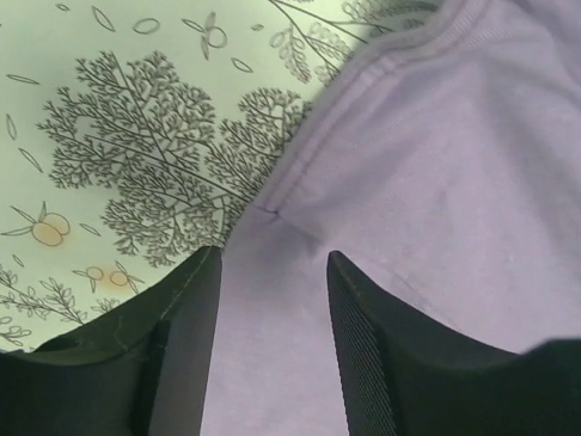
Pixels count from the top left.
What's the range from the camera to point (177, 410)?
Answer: Maybe 8.9 centimeters.
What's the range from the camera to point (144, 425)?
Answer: Maybe 6.7 centimeters.
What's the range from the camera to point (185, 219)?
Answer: Maybe 16.4 centimeters.
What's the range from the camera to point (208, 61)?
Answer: Maybe 13.6 centimeters.
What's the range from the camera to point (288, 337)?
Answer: Maybe 19.5 centimeters.
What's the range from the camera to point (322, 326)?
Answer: Maybe 19.4 centimeters.
